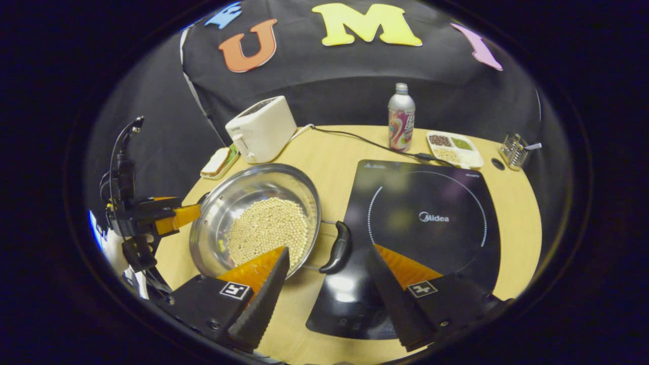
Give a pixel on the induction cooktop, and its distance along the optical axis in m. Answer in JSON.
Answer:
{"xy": [430, 203], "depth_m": 0.217}

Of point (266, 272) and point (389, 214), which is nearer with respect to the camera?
point (266, 272)

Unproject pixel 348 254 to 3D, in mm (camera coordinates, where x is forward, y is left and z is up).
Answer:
(195, -30, -101)

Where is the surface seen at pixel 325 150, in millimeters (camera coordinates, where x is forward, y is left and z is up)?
(442, -1, 113)

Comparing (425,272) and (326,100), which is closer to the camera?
(425,272)

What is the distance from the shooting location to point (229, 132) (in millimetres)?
361

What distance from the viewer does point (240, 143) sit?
373 mm

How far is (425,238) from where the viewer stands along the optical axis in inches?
7.19

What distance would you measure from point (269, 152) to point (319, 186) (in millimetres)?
192

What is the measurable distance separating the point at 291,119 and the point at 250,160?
211mm

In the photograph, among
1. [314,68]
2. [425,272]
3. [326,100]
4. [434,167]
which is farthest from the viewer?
[326,100]

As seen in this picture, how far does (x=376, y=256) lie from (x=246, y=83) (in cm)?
79.1

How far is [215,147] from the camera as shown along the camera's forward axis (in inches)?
29.58

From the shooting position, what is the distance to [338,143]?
45.6 cm

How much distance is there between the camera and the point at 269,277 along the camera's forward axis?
90 mm

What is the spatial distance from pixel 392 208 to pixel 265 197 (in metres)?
0.239

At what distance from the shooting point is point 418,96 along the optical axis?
1.353 feet

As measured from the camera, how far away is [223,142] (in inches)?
31.52
